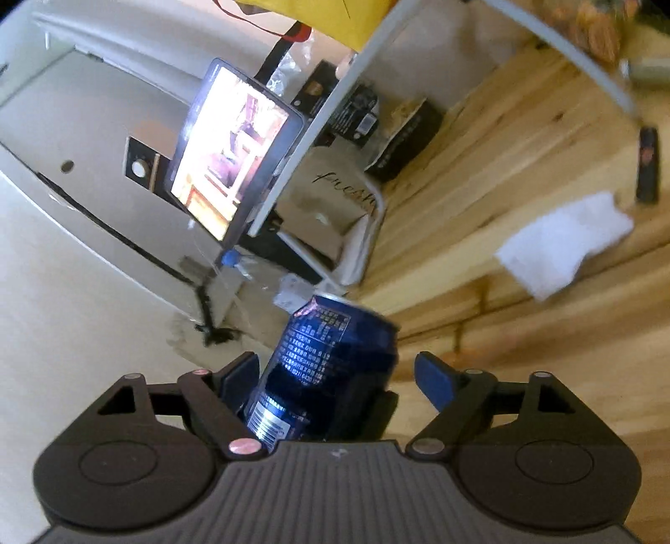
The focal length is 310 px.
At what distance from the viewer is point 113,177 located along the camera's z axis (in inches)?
24.72

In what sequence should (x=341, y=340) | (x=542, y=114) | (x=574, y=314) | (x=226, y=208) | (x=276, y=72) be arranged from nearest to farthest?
(x=341, y=340)
(x=574, y=314)
(x=542, y=114)
(x=226, y=208)
(x=276, y=72)

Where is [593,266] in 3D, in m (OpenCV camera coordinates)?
(0.180, -0.012, 0.164)

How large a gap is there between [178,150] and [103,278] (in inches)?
15.09

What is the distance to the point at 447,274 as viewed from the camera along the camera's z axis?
32.9cm

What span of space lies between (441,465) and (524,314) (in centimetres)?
19.9

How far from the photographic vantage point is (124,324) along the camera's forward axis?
56.8cm

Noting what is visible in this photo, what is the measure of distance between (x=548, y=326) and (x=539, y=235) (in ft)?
0.214

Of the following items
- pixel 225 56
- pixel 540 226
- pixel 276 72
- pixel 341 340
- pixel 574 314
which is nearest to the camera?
pixel 341 340

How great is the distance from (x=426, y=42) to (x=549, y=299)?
58.4cm

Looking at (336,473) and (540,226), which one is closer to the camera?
(336,473)

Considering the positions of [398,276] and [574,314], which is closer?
[574,314]

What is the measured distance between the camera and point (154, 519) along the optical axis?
0.032 m

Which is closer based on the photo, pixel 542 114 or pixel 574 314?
pixel 574 314

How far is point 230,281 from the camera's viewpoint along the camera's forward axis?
0.708 m

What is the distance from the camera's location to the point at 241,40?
0.573 meters

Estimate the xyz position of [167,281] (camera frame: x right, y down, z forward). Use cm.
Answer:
(-38.9, -0.5, 63.8)

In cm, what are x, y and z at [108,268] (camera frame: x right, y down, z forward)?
(-53.2, -3.7, 58.0)

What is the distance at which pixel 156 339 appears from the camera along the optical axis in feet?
1.953

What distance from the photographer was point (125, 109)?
68.4 cm

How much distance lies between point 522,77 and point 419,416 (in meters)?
0.541

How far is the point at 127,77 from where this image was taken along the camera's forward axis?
709mm

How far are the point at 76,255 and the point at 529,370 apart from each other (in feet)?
2.773
